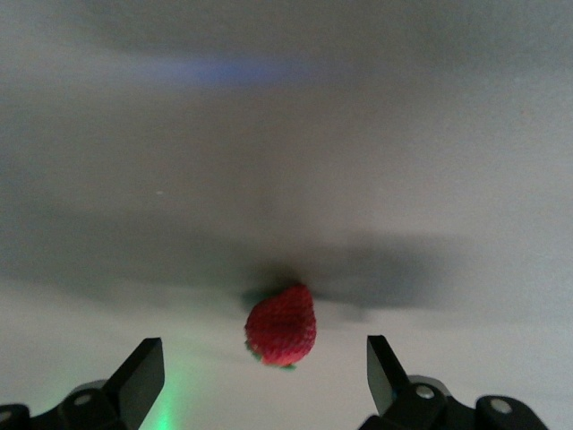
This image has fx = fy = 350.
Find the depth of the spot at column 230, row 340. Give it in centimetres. It's about 20.0 centimetres away.
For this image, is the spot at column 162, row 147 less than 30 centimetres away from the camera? yes
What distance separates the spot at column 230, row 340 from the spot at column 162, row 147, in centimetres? It's about 12.5 centimetres.
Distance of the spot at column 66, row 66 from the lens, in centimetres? The spot at column 66, row 66 sits about 10.4 centimetres away.
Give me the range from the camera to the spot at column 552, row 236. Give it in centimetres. Approximately 12.5 centimetres.
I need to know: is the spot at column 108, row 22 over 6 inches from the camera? no
